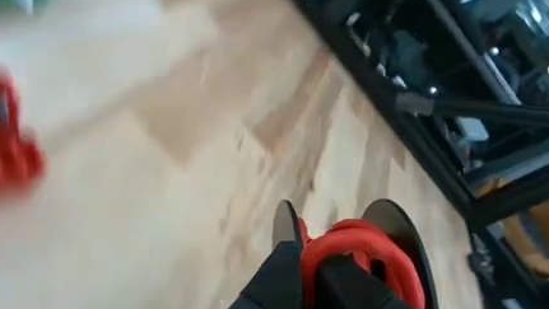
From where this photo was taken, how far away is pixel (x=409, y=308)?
6.6 cm.
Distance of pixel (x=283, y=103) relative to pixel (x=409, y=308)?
31.1 cm.
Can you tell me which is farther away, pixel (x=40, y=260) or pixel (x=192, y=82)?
Pixel (x=192, y=82).
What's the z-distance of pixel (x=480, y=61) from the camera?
88.8 cm.
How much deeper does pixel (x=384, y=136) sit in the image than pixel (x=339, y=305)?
47.7 cm.
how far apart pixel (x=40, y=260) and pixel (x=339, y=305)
12.1 cm.
